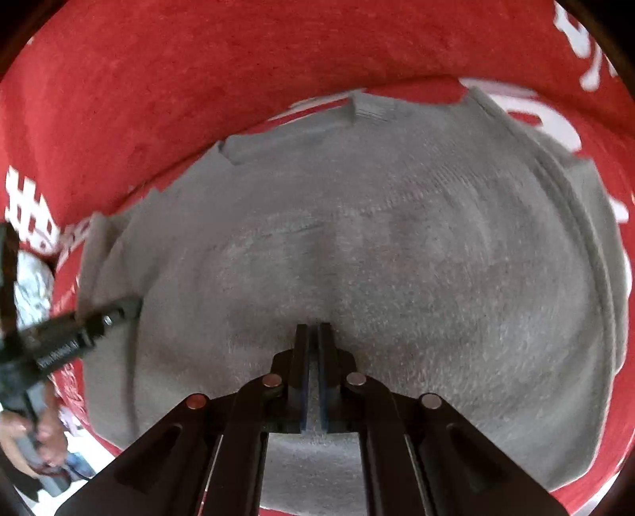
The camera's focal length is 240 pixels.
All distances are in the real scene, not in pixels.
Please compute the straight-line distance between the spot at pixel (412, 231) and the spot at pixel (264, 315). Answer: 110 millimetres
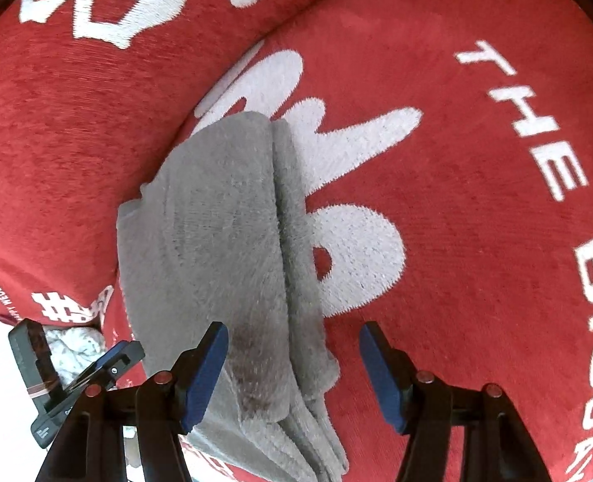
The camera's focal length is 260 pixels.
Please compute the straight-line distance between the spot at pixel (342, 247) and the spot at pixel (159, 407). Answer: 107 millimetres
